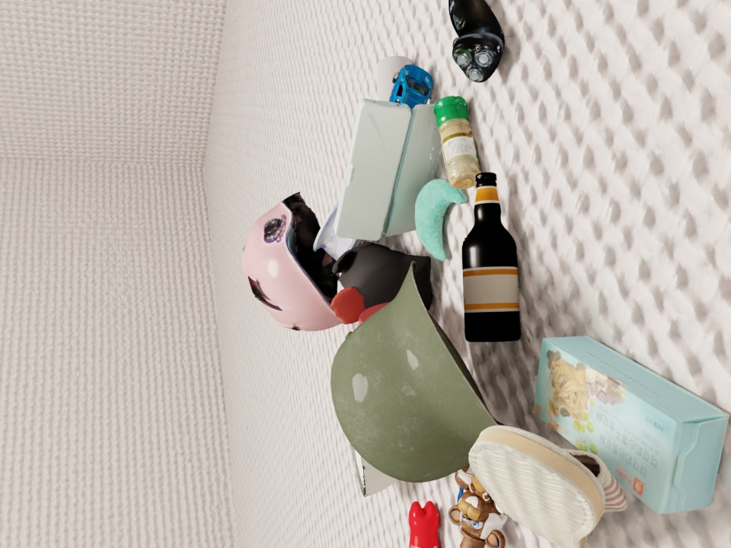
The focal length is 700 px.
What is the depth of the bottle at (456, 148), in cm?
84.0
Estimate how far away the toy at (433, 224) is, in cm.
90.9
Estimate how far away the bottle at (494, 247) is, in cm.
75.2
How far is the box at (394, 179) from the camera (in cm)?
91.2
